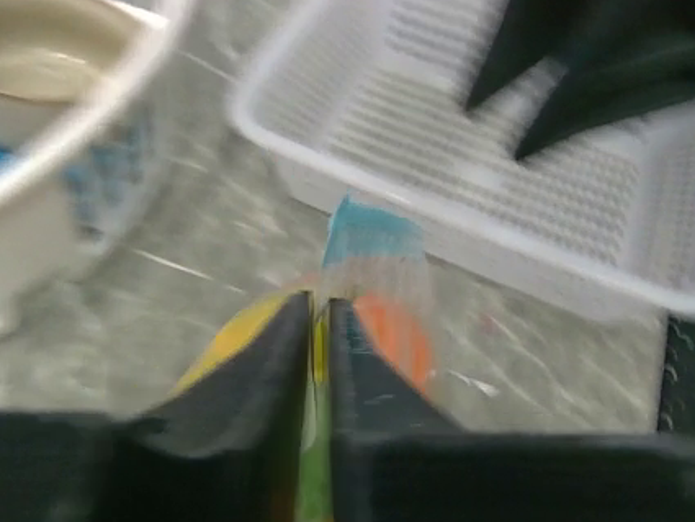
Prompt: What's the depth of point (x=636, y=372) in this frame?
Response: 46.4 centimetres

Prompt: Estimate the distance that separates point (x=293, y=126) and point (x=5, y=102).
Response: 21.1 centimetres

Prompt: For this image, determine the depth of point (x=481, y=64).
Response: 26.6 centimetres

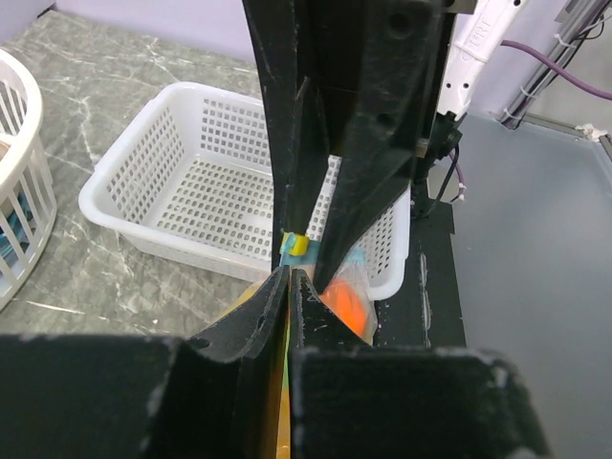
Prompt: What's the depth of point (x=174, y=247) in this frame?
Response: 36.4 centimetres

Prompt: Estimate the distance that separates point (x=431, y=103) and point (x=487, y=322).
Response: 42.3 centimetres

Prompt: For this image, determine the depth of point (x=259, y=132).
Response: 54.6 centimetres

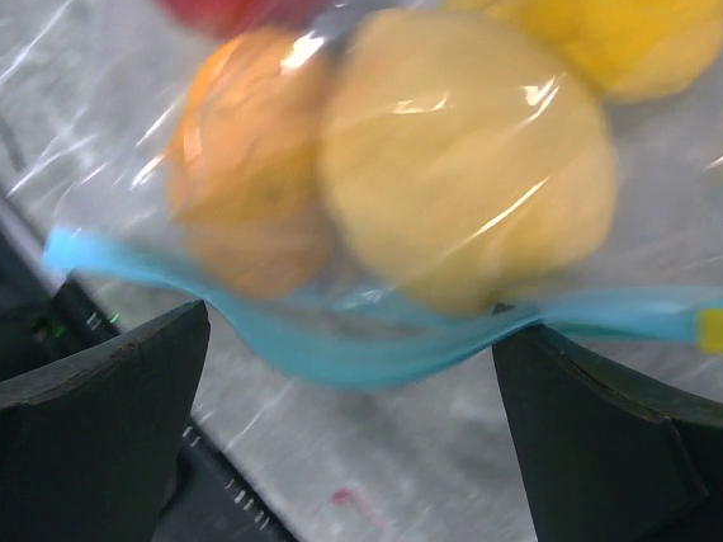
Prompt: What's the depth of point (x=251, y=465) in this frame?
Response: 22.1 centimetres

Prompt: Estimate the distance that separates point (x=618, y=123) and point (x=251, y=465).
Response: 19.7 centimetres

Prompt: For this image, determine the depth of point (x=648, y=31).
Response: 14.3 centimetres

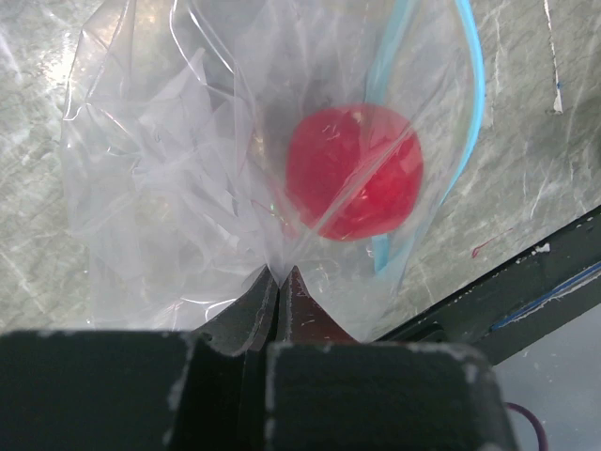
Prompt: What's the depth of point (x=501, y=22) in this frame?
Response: 22.4 centimetres

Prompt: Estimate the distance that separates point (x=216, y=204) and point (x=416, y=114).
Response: 14.2 centimetres

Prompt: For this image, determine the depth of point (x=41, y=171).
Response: 20.5 centimetres

